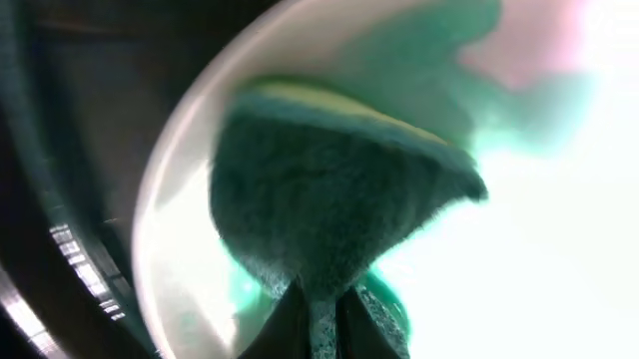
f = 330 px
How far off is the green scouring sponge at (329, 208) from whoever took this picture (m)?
It's about 0.083 m away.
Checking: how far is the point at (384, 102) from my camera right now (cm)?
Around 8.7 cm.
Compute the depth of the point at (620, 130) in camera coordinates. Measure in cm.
Its depth is about 8.7 cm.
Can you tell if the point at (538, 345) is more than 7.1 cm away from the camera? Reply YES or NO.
YES
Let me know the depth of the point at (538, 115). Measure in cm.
It's about 8.8 cm away.
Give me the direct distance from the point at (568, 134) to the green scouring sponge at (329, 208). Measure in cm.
~7.0 cm
